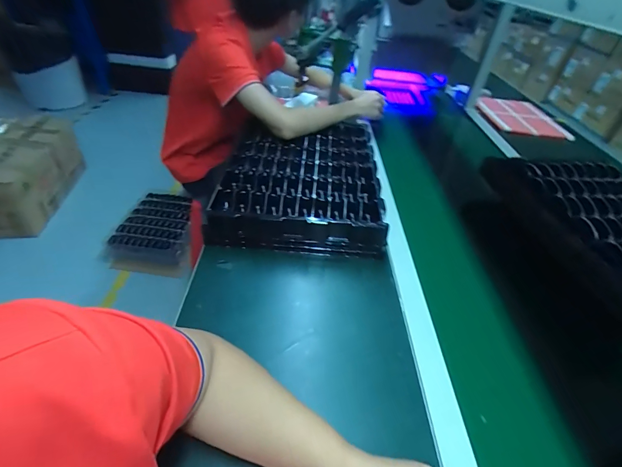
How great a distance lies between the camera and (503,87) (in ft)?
4.65

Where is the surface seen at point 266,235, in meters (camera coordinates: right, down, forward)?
(-0.081, 0.005, 0.604)

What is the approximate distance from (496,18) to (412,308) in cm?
111.4

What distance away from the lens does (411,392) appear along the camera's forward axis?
43.4 centimetres

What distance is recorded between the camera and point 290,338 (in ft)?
1.58

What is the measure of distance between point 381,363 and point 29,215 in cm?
183.6

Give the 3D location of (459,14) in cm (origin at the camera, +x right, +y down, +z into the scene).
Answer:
(52.4, -77.2, 118.9)

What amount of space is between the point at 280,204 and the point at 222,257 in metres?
0.15

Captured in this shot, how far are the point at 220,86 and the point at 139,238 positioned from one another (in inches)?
37.61

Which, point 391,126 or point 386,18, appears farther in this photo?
point 391,126

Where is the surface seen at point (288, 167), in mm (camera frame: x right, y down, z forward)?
(-51, -148, 761)

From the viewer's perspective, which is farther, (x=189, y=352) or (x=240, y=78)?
(x=240, y=78)

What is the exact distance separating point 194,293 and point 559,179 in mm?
805

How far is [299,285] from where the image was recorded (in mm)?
572

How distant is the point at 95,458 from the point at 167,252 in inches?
57.55

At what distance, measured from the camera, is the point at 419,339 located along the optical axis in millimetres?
520

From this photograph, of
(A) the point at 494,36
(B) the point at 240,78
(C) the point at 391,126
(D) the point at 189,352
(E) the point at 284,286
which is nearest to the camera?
(D) the point at 189,352

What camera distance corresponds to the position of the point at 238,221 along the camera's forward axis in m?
0.59

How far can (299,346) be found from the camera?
0.48 metres

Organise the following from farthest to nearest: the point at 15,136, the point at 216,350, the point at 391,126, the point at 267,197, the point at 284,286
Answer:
the point at 15,136 > the point at 391,126 > the point at 267,197 > the point at 284,286 > the point at 216,350

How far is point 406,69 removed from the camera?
4.421 feet

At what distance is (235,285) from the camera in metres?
0.55

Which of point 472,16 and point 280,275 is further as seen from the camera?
point 472,16
